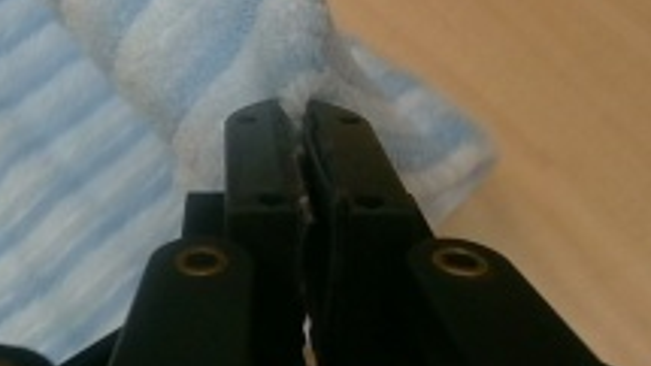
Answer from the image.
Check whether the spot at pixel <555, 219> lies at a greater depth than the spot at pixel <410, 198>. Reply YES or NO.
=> YES
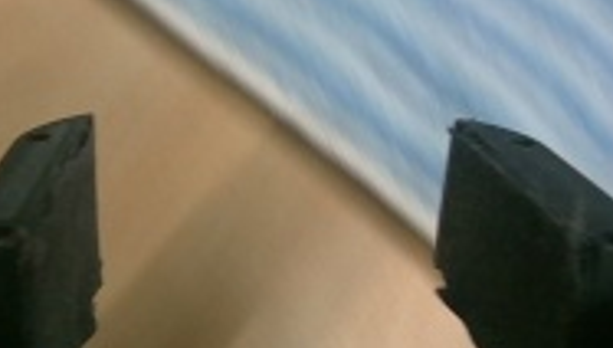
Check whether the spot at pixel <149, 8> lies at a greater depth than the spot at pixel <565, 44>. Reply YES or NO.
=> NO
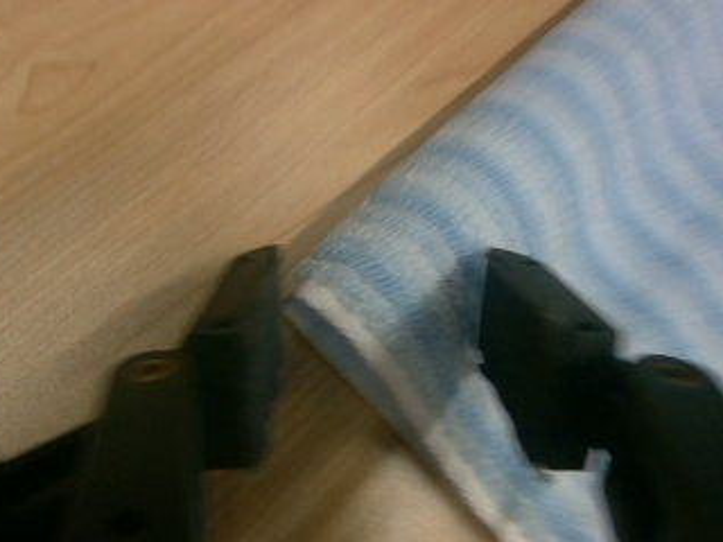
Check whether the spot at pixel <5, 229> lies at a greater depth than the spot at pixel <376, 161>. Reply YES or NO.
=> NO
